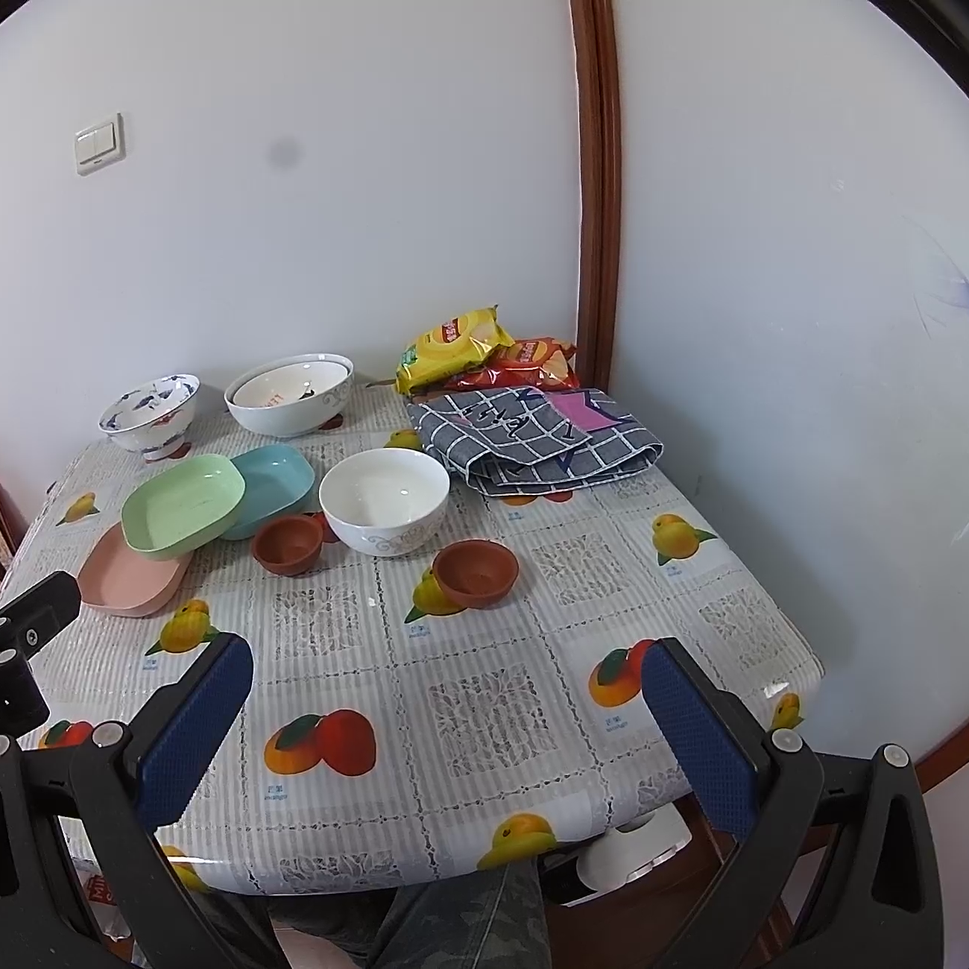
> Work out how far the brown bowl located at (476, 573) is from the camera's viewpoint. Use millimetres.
404 millimetres
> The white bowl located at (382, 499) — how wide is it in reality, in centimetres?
11.9 centimetres
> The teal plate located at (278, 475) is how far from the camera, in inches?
21.2 inches
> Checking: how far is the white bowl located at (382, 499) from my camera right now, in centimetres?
47.8 centimetres
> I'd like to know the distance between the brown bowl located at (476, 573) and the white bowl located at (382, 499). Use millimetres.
137 millimetres
